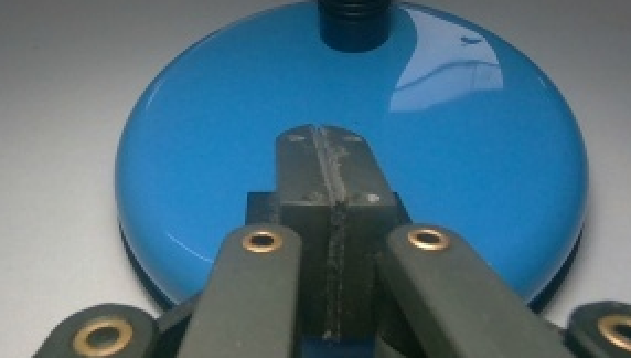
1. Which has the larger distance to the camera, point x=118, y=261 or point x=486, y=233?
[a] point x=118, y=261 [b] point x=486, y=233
a
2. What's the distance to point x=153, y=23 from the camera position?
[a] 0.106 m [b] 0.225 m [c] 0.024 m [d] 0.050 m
b
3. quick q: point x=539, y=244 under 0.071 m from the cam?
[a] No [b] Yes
a
